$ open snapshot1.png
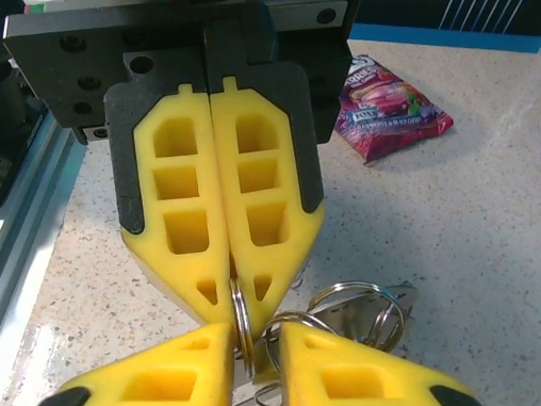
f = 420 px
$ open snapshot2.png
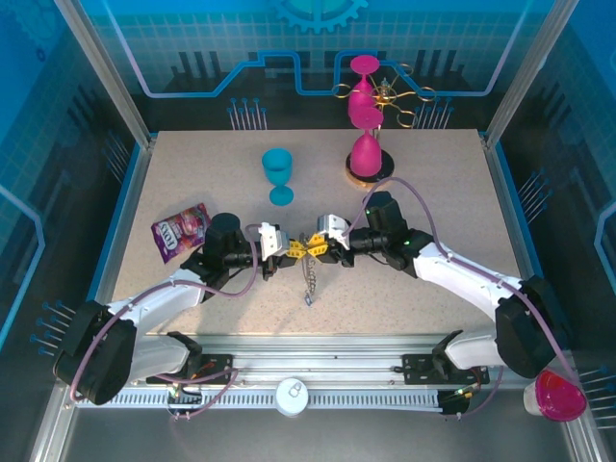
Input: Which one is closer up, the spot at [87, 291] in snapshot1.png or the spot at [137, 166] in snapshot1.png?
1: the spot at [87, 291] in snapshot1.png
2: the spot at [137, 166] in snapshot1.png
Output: 2
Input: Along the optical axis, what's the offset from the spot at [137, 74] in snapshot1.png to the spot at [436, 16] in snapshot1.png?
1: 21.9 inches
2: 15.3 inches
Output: 1
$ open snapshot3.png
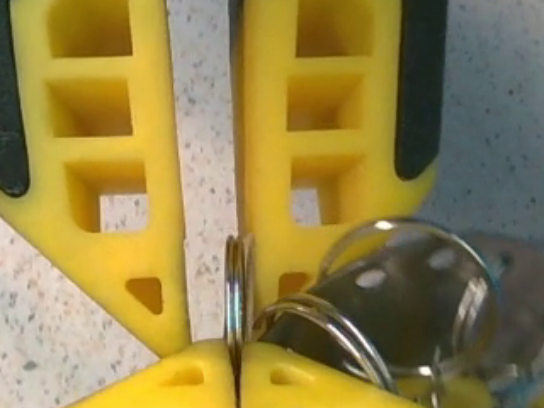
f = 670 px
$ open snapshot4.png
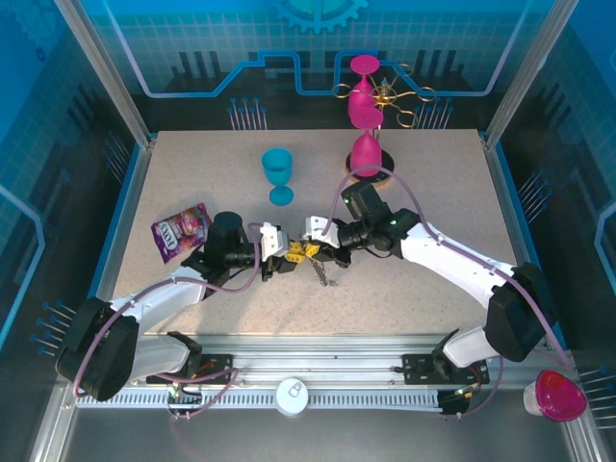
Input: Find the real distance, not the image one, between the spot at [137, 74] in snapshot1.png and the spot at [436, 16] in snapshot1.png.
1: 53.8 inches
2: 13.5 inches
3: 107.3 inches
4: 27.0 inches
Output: 4
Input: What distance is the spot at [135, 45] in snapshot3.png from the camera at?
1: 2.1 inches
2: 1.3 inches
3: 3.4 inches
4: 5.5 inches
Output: 3
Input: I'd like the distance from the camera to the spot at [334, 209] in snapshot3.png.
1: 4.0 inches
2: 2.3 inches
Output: 1
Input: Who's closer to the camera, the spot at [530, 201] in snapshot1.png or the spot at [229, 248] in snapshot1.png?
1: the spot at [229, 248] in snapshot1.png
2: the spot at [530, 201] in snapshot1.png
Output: 1
